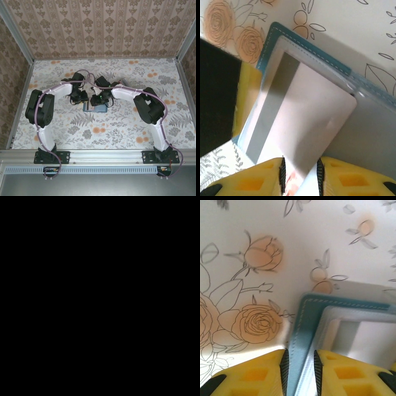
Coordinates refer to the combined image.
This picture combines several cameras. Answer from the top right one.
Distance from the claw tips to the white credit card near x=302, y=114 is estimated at 3 cm.
